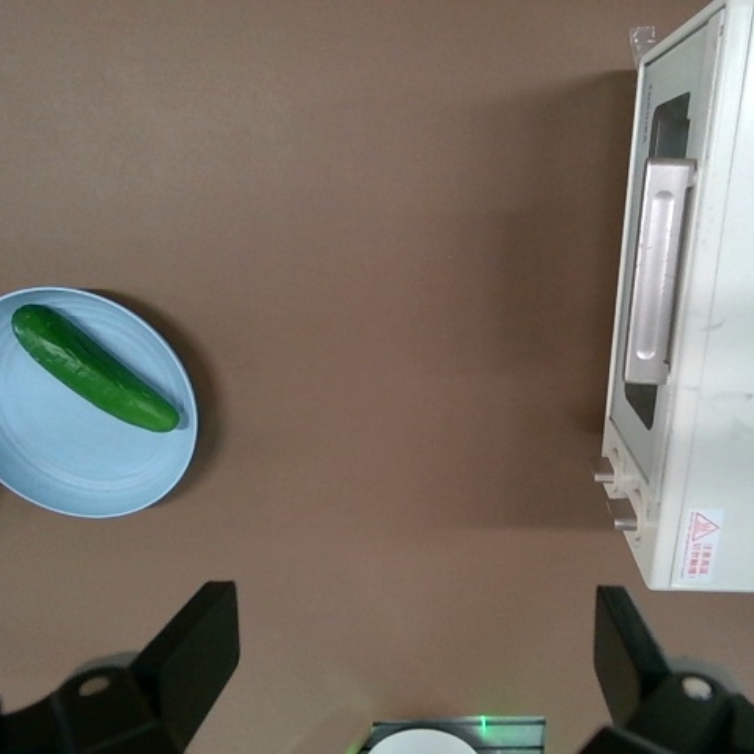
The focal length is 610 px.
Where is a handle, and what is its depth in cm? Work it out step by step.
Position in the image: (666, 176)
Opposite edges: (641, 382), (671, 159)
Apparent size = √((671 - 641)² + (382 - 159)²) = 225 px
Physical size ≈ 13.2 cm
Distance from the camera = focal length × physical size / apparent size = 610 × 13.2 / 225 = 35.8 cm
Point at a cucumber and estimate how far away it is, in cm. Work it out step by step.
Position in the image: (62, 349)
Opposite edges: (16, 311), (164, 431)
Apparent size = √((164 - 16)² + (431 - 311)²) = 191 px
Physical size ≈ 15.9 cm
Distance from the camera = focal length × physical size / apparent size = 610 × 15.9 / 191 = 50.8 cm
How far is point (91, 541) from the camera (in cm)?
62.1
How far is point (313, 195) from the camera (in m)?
0.523
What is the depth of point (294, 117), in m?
0.503
